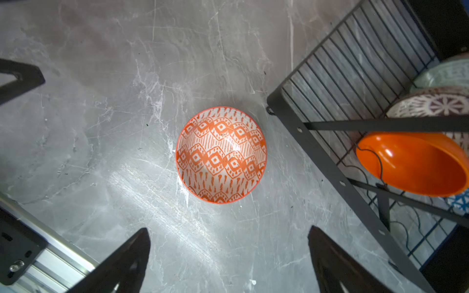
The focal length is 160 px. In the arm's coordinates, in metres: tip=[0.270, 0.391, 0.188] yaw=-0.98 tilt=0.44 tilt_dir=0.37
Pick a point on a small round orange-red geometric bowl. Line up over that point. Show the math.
Small round orange-red geometric bowl: pixel (220, 149)
Spot straight below the gripper: (216, 174)
Offset right in the picture ~ 0.007 m
Offset up in the picture ~ 0.035 m
Picture right, in the arm's axes = (cos(yaw), sin(yaw)) = (cos(-0.98), sin(-0.98)) = (0.557, -0.830)
Picture up, in the arm's axes = (-sin(yaw), cos(yaw)) = (0.830, 0.557)
Move = offset right * picture right + offset up * picture up = 0.007 * (0.557, -0.830) + 0.035 * (0.830, 0.557) = (0.033, 0.014) m
Target = tip + move = (0.270, 0.391) + (0.033, 0.014) = (0.303, 0.405) m
Length of the move = sqrt(0.033**2 + 0.014**2) = 0.036 m
Already lined up (within 0.02 m)? 0.036 >= 0.02, so no
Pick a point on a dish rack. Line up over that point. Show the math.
Dish rack: pixel (331, 103)
Spot straight below the gripper: (216, 174)
Offset right in the picture ~ 0.199 m
Offset up in the picture ~ 0.108 m
Picture right, in the arm's axes = (cos(yaw), sin(yaw)) = (cos(-0.98), sin(-0.98)) = (0.557, -0.830)
Picture up, in the arm's axes = (-sin(yaw), cos(yaw)) = (0.830, 0.557)
Move = offset right * picture right + offset up * picture up = 0.199 * (0.557, -0.830) + 0.108 * (0.830, 0.557) = (0.200, -0.105) m
Target = tip + move = (0.270, 0.391) + (0.200, -0.105) = (0.470, 0.286) m
Length of the move = sqrt(0.200**2 + (-0.105)**2) = 0.226 m
Already lined up (within 0.02 m)? 0.226 >= 0.02, so no
